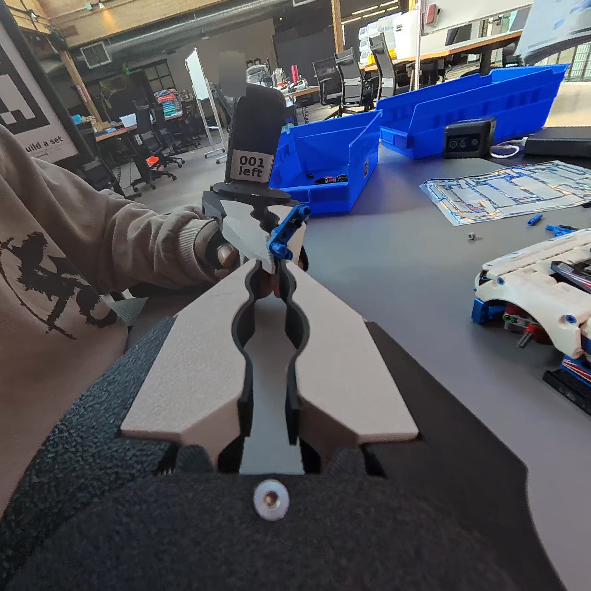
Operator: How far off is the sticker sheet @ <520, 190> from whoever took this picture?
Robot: ~0.436 m
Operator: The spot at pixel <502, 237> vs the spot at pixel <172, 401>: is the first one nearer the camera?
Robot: Nope
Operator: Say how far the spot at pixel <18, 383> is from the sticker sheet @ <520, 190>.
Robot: ~0.592 m
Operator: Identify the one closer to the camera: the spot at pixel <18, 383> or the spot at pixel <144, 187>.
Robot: The spot at pixel <18, 383>
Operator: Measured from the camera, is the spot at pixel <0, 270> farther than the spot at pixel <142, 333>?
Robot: Nope
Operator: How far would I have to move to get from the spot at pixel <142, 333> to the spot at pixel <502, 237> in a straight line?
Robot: ~0.423 m
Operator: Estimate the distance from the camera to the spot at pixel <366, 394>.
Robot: ~0.074 m
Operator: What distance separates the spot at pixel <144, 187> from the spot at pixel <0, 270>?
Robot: ~4.880 m
